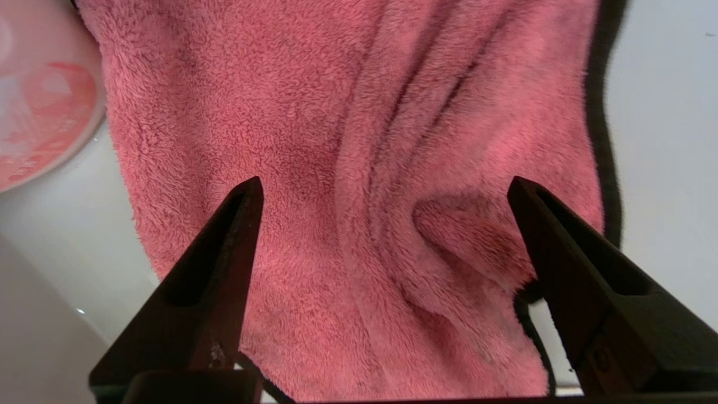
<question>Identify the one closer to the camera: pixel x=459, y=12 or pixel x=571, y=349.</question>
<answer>Pixel x=571, y=349 is nearer.</answer>
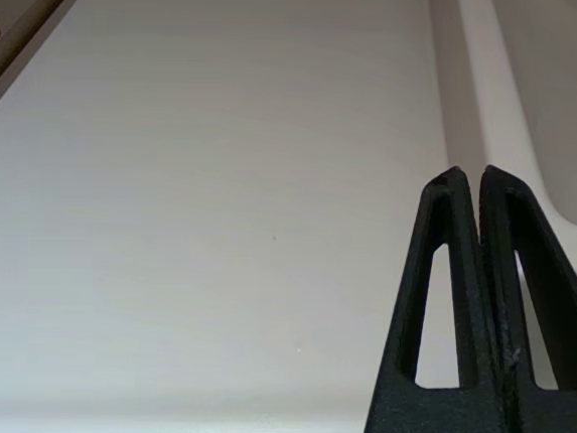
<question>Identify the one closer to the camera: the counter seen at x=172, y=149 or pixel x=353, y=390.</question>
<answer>Pixel x=353, y=390 is nearer.</answer>
